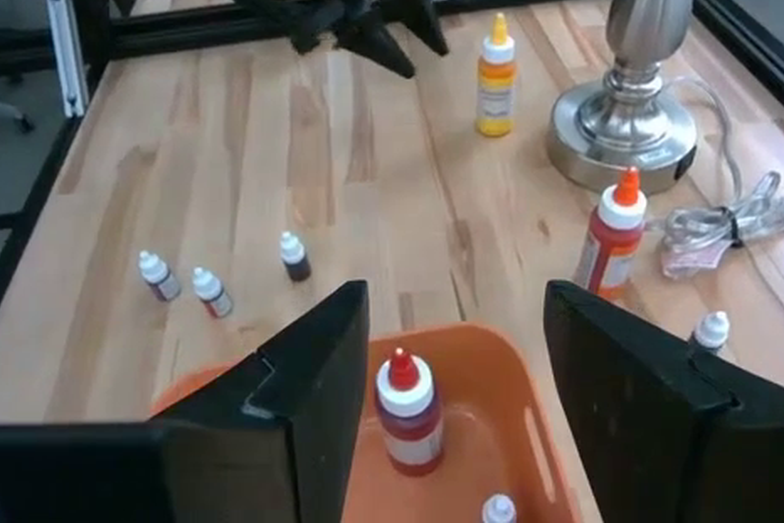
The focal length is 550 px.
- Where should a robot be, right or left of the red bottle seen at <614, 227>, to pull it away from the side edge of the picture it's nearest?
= left
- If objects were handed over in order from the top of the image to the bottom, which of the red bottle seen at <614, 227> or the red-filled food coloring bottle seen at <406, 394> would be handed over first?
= the red bottle
